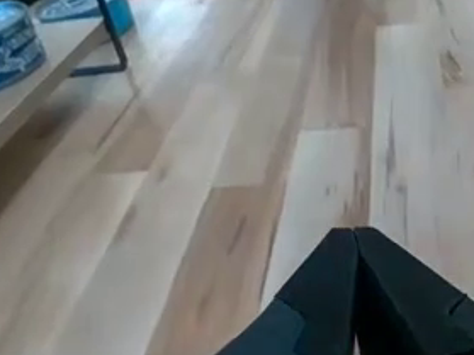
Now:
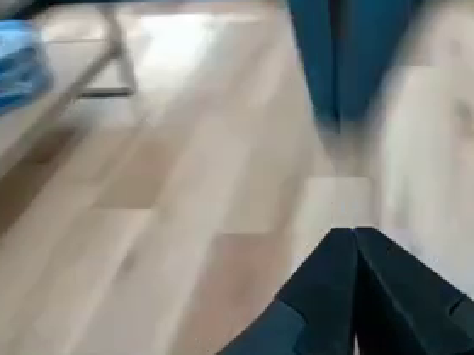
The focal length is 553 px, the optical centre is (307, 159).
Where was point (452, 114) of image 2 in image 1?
[437, 66]
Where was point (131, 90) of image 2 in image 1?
[124, 66]
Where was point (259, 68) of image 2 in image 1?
[248, 37]
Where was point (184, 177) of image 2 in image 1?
[178, 141]
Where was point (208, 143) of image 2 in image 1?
[201, 108]
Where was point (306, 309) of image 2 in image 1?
on the gripper
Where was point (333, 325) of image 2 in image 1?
on the gripper
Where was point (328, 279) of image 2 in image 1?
on the gripper
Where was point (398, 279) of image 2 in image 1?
on the gripper
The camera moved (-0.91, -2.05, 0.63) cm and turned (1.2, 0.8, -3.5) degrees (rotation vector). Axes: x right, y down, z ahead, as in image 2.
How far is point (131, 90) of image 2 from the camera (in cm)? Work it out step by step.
In image 1: (124, 66)
Lens distortion: small
Corrected for the turn = (124, 66) rotated by (-1.2, -0.8, 3.5) degrees = (122, 66)
Disparity in y = 66 - 90 = -24 px
Pixels from centre = 66 - 159 = -93 px
Depth = (focal length * move down - pixels from centre * move ahead) / disparity = (553 * (-2.05) - (-93) * 0.63) / (-24) = (-1133.65 - (-58.59)) / (-24) = -1075.06 / (-24) = 44.8 cm
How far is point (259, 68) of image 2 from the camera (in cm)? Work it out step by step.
In image 1: (248, 37)
Lens distortion: small
Corrected for the turn = (248, 37) rotated by (-1.2, -0.8, 3.5) degrees = (248, 45)
Disparity in y = 45 - 68 = -23 px
Pixels from centre = 45 - 159 = -114 px
Depth = (focal length * move down - pixels from centre * move ahead) / disparity = (553 * (-2.05) - (-114) * 0.63) / (-23) = (-1133.65 - (-71.82)) / (-23) = -1061.83 / (-23) = 46.2 cm
